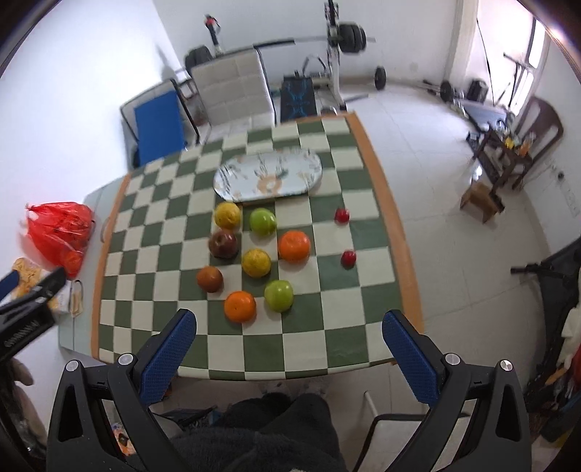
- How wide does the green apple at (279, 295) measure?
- 0.052 m.
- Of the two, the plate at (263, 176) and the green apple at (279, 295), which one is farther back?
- The plate.
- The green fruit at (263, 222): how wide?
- 0.055 m.
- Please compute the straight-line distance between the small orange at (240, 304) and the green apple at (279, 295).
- 0.072 m.
